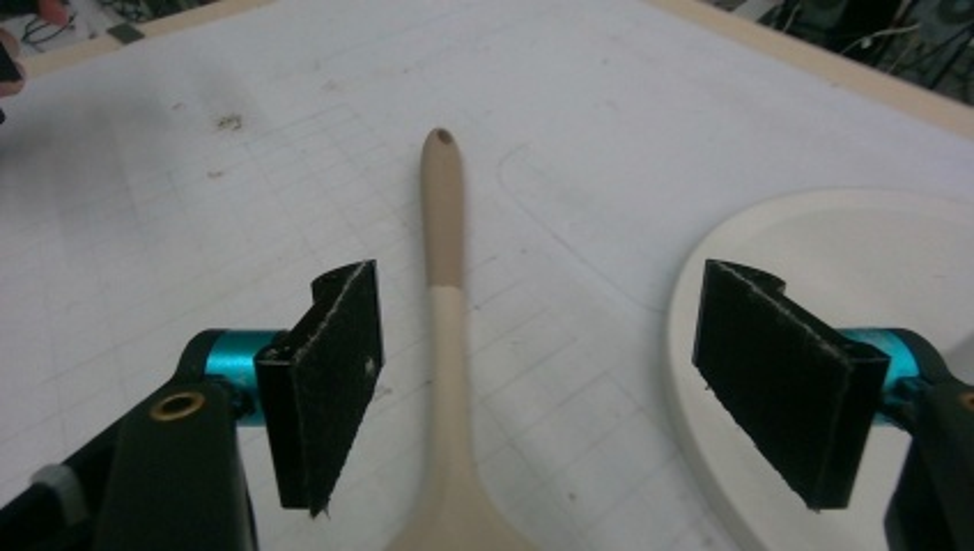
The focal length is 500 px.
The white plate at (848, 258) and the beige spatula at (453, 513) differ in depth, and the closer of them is the beige spatula.
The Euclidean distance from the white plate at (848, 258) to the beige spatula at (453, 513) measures 19.7 centimetres.
